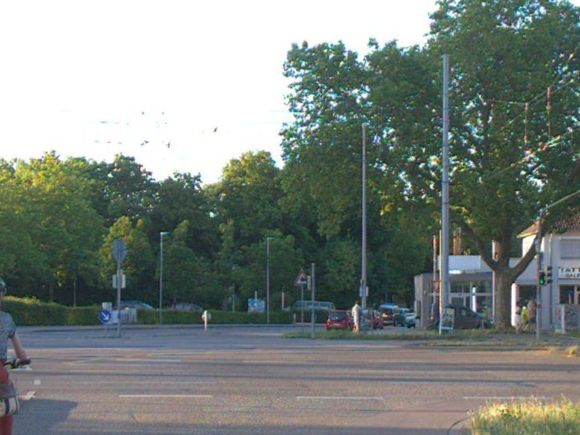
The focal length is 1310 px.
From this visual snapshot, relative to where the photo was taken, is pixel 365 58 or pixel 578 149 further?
pixel 578 149

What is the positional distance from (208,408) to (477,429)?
15.6ft

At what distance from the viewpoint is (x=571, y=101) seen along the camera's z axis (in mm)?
61743

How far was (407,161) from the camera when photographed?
241ft

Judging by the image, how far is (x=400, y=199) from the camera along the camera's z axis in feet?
238

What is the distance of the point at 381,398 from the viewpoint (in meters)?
22.0

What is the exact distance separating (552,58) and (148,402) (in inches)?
1983

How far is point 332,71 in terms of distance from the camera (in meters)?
64.3

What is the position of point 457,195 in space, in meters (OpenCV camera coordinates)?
(8.68, -1.09, 68.61)

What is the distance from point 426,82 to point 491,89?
3887 millimetres

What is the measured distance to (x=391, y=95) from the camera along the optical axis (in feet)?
204

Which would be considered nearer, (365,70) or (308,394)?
(308,394)

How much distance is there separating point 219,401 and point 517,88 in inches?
1720

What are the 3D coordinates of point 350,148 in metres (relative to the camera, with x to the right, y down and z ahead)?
(2.98, -3.26, 65.34)

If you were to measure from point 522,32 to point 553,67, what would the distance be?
3.10 meters

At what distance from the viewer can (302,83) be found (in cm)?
6619

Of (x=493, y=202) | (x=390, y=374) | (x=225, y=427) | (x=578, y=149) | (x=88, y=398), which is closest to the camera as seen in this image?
(x=225, y=427)

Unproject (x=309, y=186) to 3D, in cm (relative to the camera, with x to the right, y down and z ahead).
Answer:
(100, -153, 6839)

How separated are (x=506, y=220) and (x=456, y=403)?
4991cm

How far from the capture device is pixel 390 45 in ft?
217

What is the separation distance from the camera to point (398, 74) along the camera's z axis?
64317mm

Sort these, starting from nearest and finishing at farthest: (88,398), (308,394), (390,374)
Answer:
(88,398) → (308,394) → (390,374)
